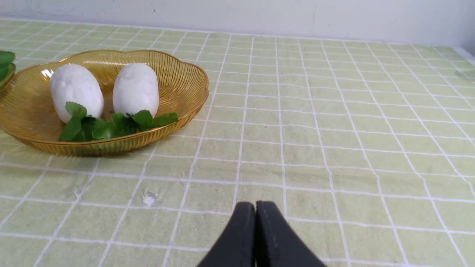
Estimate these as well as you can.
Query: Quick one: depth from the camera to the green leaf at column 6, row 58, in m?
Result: 0.452
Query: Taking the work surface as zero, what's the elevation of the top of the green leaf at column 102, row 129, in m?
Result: 0.032
